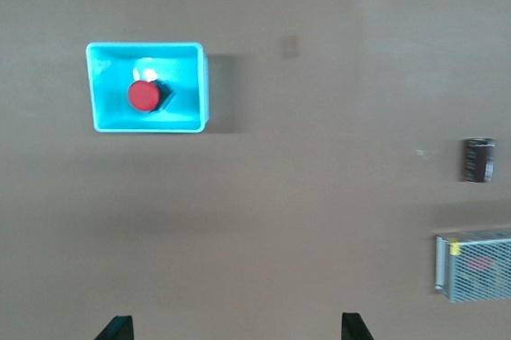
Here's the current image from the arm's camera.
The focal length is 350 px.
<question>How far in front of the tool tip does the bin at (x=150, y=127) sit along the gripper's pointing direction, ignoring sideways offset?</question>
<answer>Roughly 32.4 cm.</answer>
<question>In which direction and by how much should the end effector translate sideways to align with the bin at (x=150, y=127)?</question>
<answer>Left: 14.1 cm.</answer>
